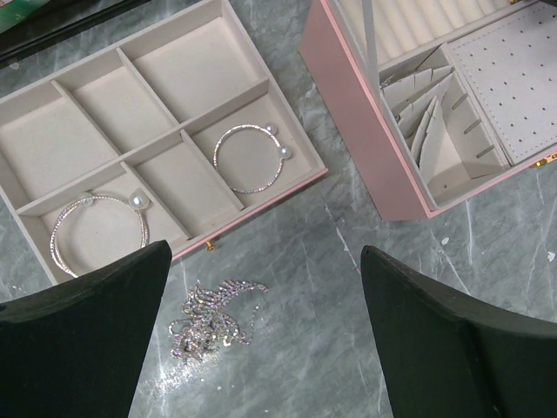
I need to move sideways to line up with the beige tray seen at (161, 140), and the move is 85 mm left.
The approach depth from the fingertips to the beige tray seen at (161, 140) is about 125 mm.
